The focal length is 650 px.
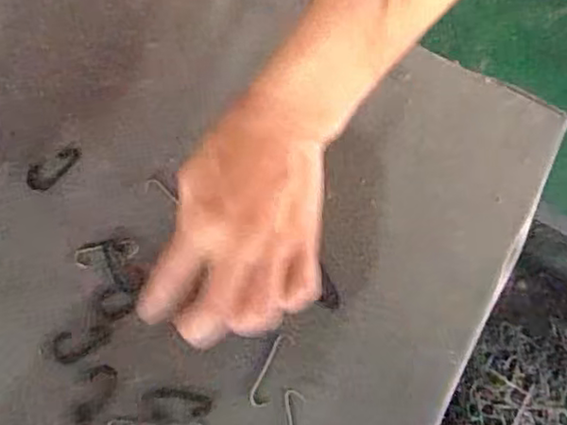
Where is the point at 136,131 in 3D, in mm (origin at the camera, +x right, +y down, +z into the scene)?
(-96, -53, 414)

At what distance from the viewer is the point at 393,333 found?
399 mm

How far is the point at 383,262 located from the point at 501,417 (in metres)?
0.180

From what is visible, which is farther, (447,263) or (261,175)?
(447,263)

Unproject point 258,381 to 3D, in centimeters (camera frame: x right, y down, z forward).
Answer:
(-1.6, 9.9, 39.2)

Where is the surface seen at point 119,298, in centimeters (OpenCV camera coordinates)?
(-10.1, 5.2, 39.5)

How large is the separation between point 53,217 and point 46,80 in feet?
0.295

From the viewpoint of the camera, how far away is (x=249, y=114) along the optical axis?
1.059 feet

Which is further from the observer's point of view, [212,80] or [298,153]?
[212,80]

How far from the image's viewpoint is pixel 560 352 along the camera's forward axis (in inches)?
21.59

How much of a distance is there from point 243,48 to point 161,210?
0.121 meters

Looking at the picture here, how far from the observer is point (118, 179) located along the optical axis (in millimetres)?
408

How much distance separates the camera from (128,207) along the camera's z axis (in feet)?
1.329

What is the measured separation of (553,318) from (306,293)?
31.2cm

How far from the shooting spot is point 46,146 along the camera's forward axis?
407 mm

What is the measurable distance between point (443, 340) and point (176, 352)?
159mm

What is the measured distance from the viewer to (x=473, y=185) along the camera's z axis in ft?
1.354

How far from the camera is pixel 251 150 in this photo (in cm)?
32.3

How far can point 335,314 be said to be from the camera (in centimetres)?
40.3

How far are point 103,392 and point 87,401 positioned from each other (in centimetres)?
1.1
